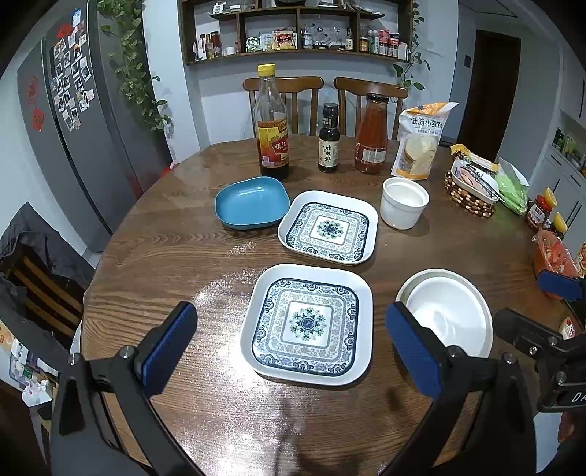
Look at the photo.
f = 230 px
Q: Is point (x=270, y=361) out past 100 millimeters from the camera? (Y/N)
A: Y
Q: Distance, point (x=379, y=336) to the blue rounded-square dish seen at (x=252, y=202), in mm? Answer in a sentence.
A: As the crow flies, point (x=379, y=336) to the blue rounded-square dish seen at (x=252, y=202) is 317 millimeters.
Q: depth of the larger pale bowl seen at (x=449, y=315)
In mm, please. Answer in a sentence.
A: The larger pale bowl seen at (x=449, y=315) lies at roughly 231 millimeters from the camera.
